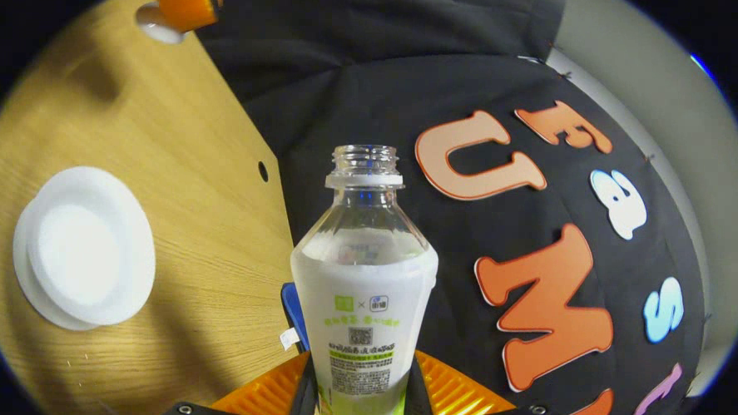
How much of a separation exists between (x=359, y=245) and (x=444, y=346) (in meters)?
0.435

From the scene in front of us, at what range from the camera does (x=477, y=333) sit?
399mm

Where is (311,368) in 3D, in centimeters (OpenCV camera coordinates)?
(-2.9, 9.0, 10.7)

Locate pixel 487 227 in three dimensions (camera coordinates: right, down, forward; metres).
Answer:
(0.240, 0.040, 0.501)

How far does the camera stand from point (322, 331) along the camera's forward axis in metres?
0.087

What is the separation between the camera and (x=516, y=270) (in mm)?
442

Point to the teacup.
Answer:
(85, 245)

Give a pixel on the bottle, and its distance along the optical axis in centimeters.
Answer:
(364, 298), 7.9 centimeters

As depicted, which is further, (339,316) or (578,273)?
(578,273)

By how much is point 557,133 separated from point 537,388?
757 mm

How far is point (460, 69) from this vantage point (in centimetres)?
70.3

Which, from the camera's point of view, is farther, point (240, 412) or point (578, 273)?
point (578, 273)

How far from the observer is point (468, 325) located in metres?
0.410

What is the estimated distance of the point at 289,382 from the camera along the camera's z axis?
9.0 centimetres

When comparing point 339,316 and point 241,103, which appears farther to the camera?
point 241,103

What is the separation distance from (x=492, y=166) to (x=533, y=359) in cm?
47.9

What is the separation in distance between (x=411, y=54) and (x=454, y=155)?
43.9cm

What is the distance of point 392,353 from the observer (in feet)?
0.285

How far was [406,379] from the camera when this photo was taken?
0.328 feet
